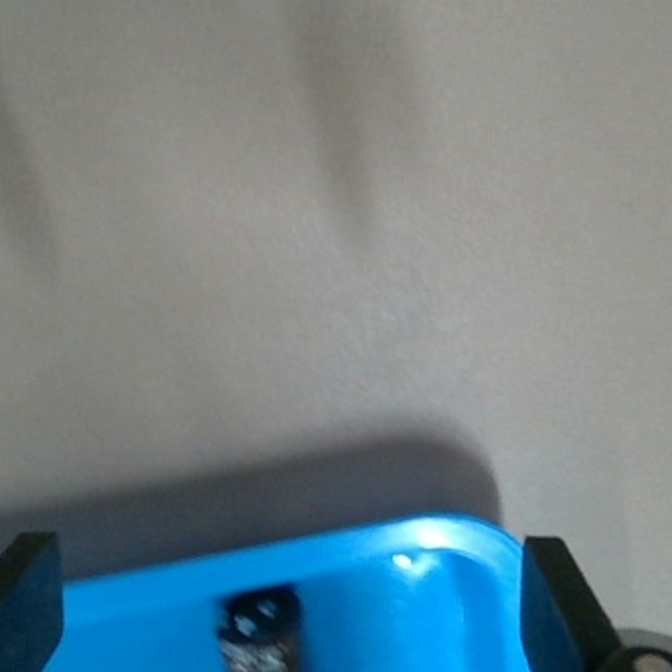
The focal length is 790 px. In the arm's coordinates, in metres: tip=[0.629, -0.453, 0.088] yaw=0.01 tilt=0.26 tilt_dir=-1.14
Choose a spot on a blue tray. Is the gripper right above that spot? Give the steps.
Blue tray: pixel (411, 652)
Going straight down, the gripper lands at: (275, 381)
Gap right in the picture ≈ 0.046 m
Gap up in the picture ≈ -0.115 m
Picture right, in the arm's axes = (cos(yaw), sin(yaw)) = (cos(0.01), sin(0.01)) = (1.000, 0.010)
Picture up, in the arm's axes = (-sin(yaw), cos(yaw)) = (-0.010, 1.000)
Move = gap right × picture right + gap up × picture up = 0.046 × (1.000, 0.010) + (-0.115) × (-0.010, 1.000) = (0.047, -0.115) m
Target = tip + move = (0.629, -0.453) + (0.047, -0.115) = (0.676, -0.568) m
Distance to move = √(0.047² + (-0.115)²) = 0.124 m
Lined up (within 0.02 m)? 0.124 ≥ 0.02, so no
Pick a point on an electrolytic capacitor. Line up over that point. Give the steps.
Electrolytic capacitor: pixel (260, 636)
Going straight down, the gripper lands at: (275, 381)
Gap right in the picture ≈ -0.010 m
Gap up in the picture ≈ -0.077 m
Picture right, in the arm's axes = (cos(yaw), sin(yaw)) = (cos(0.01), sin(0.01)) = (1.000, 0.010)
Picture up, in the arm's axes = (-sin(yaw), cos(yaw)) = (-0.010, 1.000)
Move = gap right × picture right + gap up × picture up = -0.010 × (1.000, 0.010) + (-0.077) × (-0.010, 1.000) = (-0.009, -0.077) m
Target = tip + move = (0.629, -0.453) + (-0.009, -0.077) = (0.620, -0.530) m
Distance to move = √((-0.009)² + (-0.077)²) = 0.078 m
Lined up before the move (within 0.02 m)? 0.078 ≥ 0.02, so no
